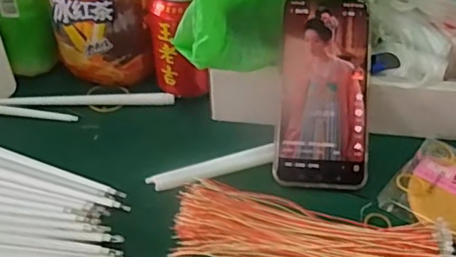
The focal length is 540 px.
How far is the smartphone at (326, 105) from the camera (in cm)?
46.0
